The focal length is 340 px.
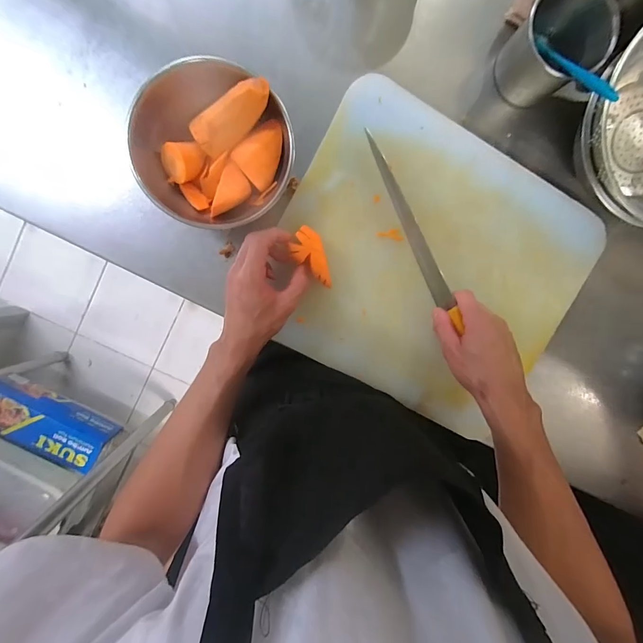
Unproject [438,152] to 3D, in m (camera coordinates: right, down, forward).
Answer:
(0.143, -0.206, 0.412)

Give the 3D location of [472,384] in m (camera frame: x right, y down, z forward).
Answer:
(0.160, 0.067, 0.356)

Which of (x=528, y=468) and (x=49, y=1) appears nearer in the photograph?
(x=528, y=468)

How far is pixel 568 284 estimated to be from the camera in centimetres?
44.8

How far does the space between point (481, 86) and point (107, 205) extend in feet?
1.73

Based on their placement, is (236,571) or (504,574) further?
(504,574)

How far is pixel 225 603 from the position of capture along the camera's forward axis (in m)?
0.16

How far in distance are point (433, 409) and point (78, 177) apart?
1.830ft

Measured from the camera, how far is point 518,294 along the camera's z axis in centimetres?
44.1

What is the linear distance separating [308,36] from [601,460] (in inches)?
30.38

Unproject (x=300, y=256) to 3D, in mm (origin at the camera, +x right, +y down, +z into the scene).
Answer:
(-24, -75, 387)

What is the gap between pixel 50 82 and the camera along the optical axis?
41.9 centimetres

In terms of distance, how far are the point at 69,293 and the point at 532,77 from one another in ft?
5.20

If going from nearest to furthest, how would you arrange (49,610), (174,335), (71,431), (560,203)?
(49,610) → (560,203) → (71,431) → (174,335)

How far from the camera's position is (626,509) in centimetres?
55.0

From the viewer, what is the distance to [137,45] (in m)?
0.41

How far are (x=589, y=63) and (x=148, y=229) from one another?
56.6 cm

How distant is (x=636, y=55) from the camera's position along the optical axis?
0.38 meters

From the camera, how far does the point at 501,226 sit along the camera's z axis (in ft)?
1.42

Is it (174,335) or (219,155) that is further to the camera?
(174,335)

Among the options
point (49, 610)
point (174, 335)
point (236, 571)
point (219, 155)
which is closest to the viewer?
point (236, 571)

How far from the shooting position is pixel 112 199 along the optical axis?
435mm

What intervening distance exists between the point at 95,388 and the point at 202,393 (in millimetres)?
1231
